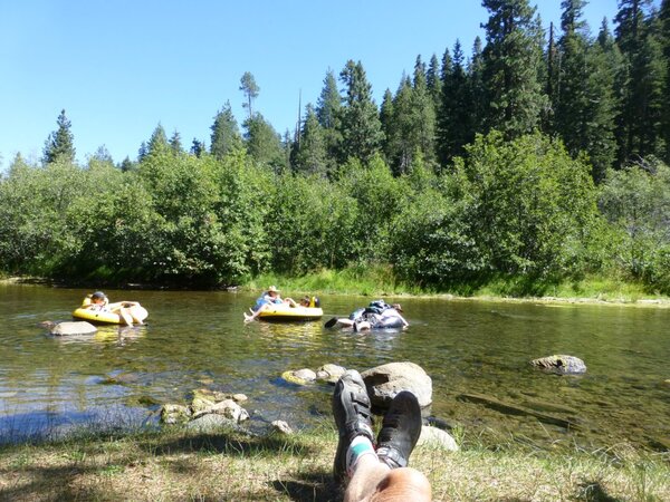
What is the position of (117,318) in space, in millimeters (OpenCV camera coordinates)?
(-6488, 2018, 15578)

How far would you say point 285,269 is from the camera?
1246 inches

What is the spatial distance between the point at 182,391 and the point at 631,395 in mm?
7316

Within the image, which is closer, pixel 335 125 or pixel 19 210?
pixel 19 210

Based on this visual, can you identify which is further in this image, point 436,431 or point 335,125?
point 335,125

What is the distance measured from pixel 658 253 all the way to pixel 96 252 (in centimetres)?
3215

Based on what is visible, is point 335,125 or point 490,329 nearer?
point 490,329

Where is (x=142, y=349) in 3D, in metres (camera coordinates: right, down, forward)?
(-4.37, 2.24, 11.84)

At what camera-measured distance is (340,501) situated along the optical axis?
3.16m

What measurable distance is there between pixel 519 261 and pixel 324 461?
24.3 m

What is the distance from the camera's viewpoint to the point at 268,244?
31.4 metres

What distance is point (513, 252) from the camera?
2706 cm

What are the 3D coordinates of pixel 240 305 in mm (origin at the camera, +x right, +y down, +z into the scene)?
(-3913, 2246, 21625)

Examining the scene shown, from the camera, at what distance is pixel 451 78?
53.8 meters

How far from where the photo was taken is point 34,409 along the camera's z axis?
23.0 ft

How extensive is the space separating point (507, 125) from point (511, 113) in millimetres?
2080

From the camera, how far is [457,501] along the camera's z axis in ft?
10.6

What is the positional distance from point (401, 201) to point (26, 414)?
89.5 feet

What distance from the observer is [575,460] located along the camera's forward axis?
14.5 ft

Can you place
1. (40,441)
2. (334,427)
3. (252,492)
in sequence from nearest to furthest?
(252,492) → (40,441) → (334,427)

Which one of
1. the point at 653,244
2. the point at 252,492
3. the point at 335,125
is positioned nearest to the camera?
the point at 252,492

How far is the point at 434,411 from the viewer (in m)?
7.56

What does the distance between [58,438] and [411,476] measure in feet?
13.3
